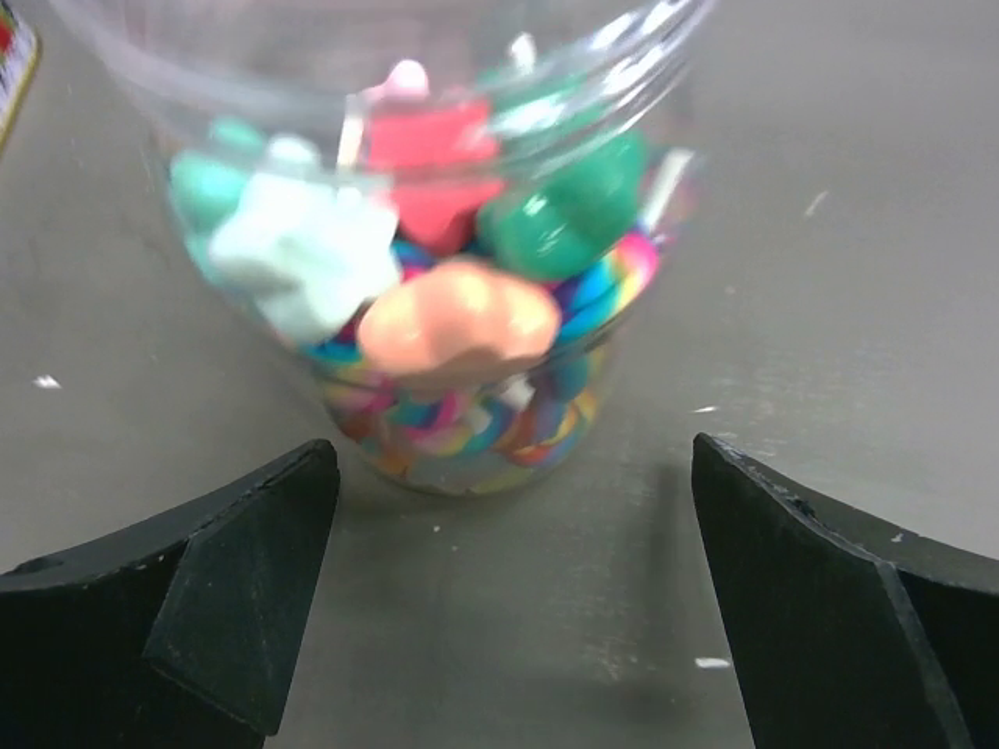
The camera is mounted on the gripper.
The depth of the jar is eight centimetres.
